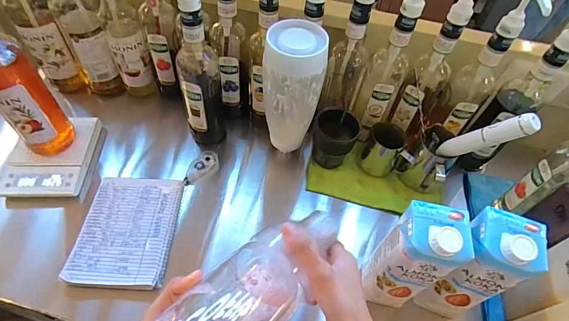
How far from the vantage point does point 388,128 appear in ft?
2.19

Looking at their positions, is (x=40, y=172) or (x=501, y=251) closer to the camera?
(x=501, y=251)

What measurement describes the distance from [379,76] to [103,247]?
57.5 cm

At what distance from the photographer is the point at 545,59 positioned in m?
0.54

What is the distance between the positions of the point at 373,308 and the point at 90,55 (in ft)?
2.38

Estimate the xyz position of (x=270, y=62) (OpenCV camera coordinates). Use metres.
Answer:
(-0.021, -0.148, 0.525)

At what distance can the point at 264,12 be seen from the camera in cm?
57.0

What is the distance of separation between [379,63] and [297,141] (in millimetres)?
212

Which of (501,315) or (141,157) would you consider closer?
(501,315)

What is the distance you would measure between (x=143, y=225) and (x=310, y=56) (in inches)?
15.73

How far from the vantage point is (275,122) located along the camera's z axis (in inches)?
24.63

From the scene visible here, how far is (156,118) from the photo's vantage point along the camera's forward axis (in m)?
0.88

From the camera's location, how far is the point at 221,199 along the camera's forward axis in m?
1.07

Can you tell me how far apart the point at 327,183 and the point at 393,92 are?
0.21 m

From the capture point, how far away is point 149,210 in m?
0.62

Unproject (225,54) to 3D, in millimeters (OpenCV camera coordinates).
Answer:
(-111, -199, 654)

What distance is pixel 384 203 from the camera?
2.163ft

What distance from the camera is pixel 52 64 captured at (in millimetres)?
723

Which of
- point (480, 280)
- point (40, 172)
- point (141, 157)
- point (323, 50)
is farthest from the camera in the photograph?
point (141, 157)

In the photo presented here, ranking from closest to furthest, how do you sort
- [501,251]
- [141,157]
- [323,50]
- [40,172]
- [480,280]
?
[501,251] < [480,280] < [323,50] < [40,172] < [141,157]

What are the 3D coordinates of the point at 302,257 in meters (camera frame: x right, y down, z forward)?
(0.018, 0.096, 0.345)

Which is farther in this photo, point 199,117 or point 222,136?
point 222,136

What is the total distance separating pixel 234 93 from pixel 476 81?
1.503ft
